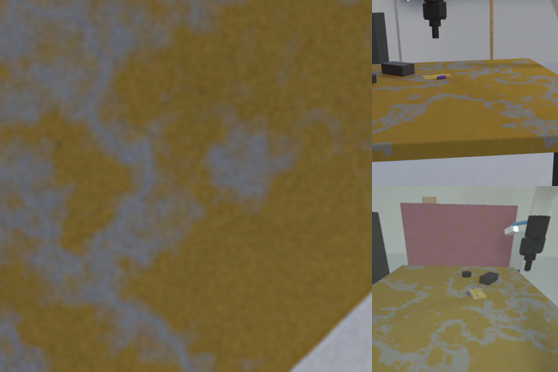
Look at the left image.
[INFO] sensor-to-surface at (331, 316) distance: 10.4 inches
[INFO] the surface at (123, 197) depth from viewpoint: 9.6 inches
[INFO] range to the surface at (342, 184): 9.9 inches
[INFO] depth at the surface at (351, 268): 10.2 inches
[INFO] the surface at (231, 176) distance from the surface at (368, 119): 1.7 inches
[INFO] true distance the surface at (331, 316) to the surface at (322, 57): 3.3 inches
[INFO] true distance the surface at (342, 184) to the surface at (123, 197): 2.6 inches
